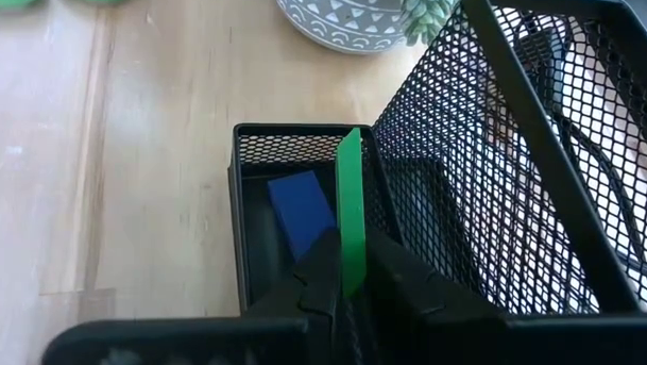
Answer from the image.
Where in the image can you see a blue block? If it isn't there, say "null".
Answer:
(x=301, y=210)
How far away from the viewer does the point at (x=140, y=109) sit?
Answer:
15.0 centimetres.
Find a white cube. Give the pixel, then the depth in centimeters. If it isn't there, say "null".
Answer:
null
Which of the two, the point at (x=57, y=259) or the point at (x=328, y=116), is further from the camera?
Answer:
The point at (x=328, y=116).
